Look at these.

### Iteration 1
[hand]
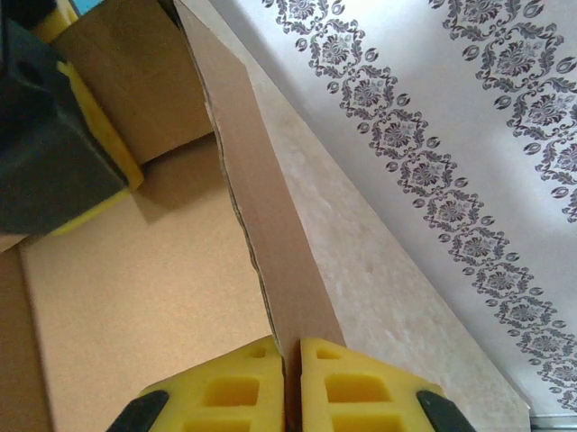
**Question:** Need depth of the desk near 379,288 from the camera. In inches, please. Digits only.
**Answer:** 15.3

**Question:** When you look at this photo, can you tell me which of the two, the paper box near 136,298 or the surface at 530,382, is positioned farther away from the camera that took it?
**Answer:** surface at 530,382

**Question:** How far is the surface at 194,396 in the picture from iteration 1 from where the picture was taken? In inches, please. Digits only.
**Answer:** 2.5

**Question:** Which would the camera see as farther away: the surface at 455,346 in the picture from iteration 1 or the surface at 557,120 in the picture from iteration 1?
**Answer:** surface at 455,346 in the picture from iteration 1


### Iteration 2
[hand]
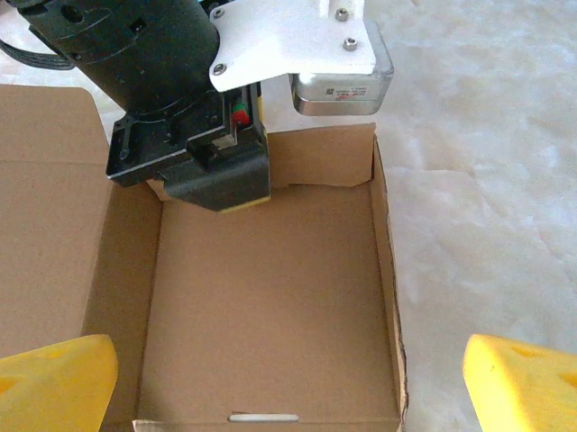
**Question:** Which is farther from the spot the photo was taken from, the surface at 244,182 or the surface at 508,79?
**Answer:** surface at 508,79


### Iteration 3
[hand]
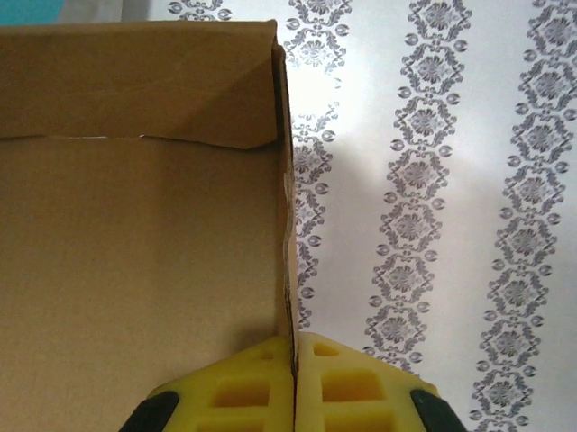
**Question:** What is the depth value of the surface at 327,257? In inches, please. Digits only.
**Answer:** 16.0

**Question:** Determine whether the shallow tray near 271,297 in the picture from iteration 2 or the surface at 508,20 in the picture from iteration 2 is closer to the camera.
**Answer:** shallow tray near 271,297 in the picture from iteration 2


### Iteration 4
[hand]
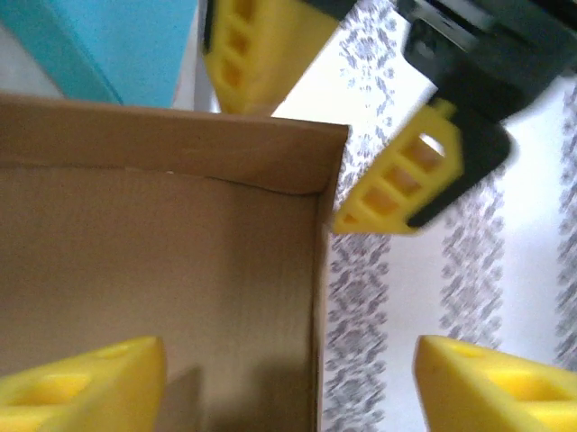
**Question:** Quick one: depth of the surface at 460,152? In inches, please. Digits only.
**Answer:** 3.5

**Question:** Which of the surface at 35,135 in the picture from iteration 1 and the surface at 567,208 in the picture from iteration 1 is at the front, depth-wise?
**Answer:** surface at 35,135 in the picture from iteration 1

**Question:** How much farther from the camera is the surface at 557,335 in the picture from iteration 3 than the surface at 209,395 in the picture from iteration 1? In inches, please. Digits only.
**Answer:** 13.5

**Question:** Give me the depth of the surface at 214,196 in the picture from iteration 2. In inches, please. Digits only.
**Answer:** 7.5

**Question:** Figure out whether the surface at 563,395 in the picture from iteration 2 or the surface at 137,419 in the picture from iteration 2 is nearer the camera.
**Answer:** surface at 563,395 in the picture from iteration 2

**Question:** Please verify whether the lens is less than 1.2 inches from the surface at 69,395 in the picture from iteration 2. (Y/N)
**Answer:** N.

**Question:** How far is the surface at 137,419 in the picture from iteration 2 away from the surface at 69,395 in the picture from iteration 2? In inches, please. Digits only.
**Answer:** 6.1

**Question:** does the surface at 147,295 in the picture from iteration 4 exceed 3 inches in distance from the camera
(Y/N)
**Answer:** Y.

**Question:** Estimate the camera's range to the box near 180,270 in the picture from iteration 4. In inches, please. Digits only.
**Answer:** 6.0

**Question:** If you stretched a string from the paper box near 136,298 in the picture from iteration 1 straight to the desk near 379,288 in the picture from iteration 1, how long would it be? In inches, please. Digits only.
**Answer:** 11.5

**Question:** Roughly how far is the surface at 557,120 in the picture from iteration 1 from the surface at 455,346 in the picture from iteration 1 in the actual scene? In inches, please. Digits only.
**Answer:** 11.3

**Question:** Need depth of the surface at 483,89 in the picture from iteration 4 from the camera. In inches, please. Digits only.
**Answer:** 3.0

